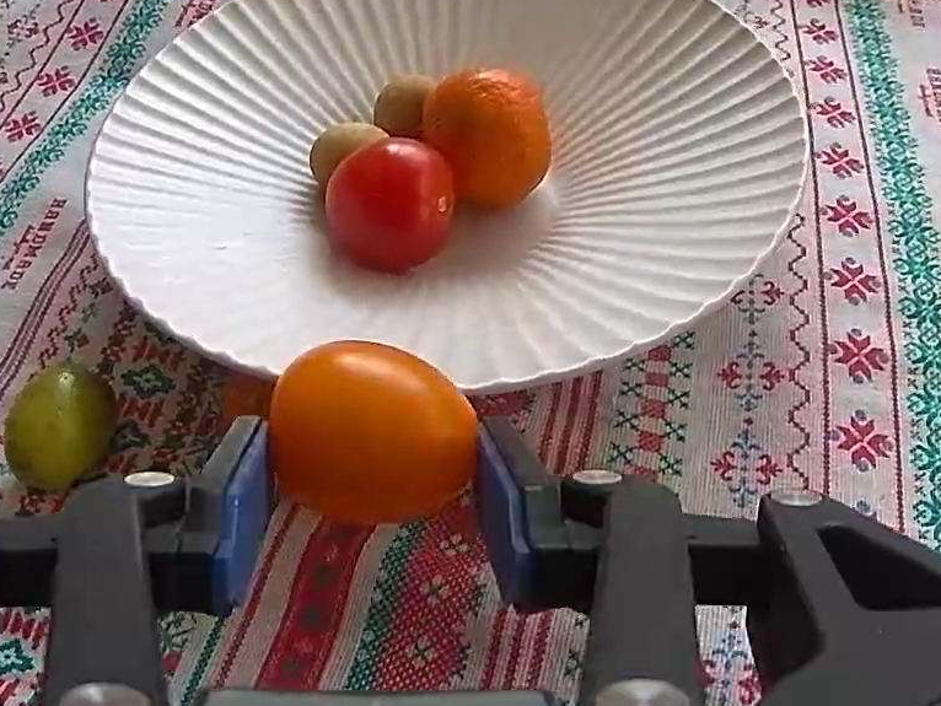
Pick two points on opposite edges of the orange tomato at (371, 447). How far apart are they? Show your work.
Physical size: about 2.9 cm
Endpoints: (367, 526), (377, 343)
Size in pixels = sqrt((377 - 367)^2 + (526 - 343)^2) = 183 px
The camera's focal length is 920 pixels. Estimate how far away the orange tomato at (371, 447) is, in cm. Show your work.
Depth = focal length * physical size / size in pixels = 920 * 2.9 / 183 = 14.6 cm
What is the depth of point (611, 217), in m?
0.259
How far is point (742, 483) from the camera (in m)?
0.204
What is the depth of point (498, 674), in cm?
17.9
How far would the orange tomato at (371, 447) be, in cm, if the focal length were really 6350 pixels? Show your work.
Depth = focal length * physical size / size in pixels = 6350 * 2.9 / 183 = 100.6 cm
